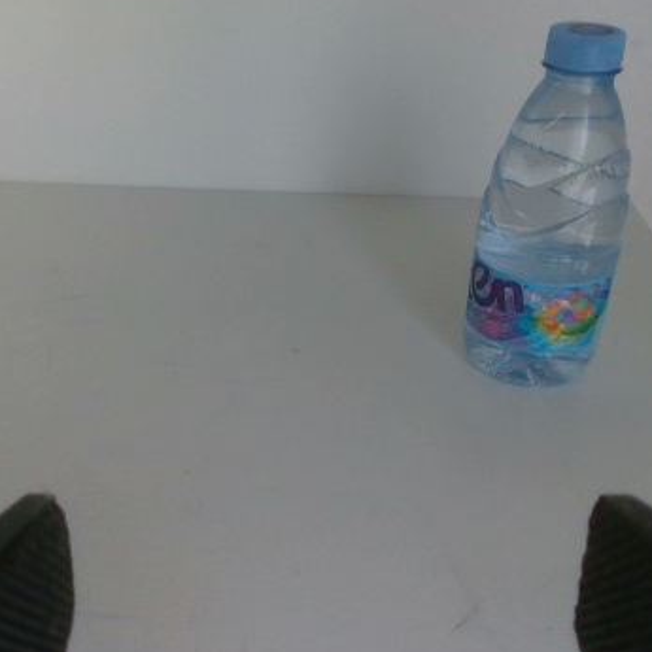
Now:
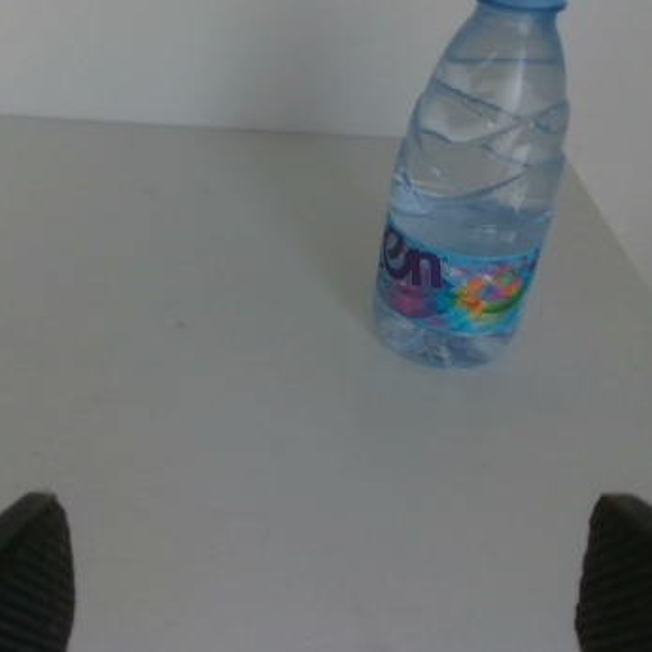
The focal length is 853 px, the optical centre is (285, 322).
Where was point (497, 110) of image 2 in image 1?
[567, 159]
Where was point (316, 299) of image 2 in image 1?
[412, 331]
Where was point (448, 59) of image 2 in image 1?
[523, 119]
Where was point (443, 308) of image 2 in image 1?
[525, 331]
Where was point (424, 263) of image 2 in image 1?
[508, 291]
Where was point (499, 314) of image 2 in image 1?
[577, 336]
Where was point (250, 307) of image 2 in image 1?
[355, 336]
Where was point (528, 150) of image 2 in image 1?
[595, 192]
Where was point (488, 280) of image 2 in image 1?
[565, 305]
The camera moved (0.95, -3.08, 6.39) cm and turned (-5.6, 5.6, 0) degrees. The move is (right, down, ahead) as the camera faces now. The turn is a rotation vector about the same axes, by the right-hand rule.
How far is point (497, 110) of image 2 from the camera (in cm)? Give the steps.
Same point in image 1: (567, 159)
Lens distortion: small
Corrected for the turn = (567, 159) rotated by (5.6, -5.6, 0) degrees = (483, 76)
Parallax in y = 76 − 110 = -34 px
Pixels from centre = 76 − 322 = -246 px
Depth = (focal length × move down − pixels from centre × move ahead) ÷ parallax = (853 × (-3.08) − (-246) × 6.39) ÷ (-34) = (-2627.24 − (-1571.94)) ÷ (-34) = -1055.3 ÷ (-34) = 31.0 cm
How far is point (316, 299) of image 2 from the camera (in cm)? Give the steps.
Same point in image 1: (412, 331)
Lens distortion: small
Corrected for the turn = (412, 331) rotated by (5.6, -5.6, 0) degrees = (328, 248)
Parallax in y = 248 − 299 = -51 px
Pixels from centre = 248 − 322 = -74 px
Depth = (focal length × move down − pixels from centre × move ahead) ÷ parallax = (853 × (-3.08) − (-74) × 6.39) ÷ (-51) = (-2627.24 − (-472.86)) ÷ (-51) = -2154.38 ÷ (-51) = 42.2 cm
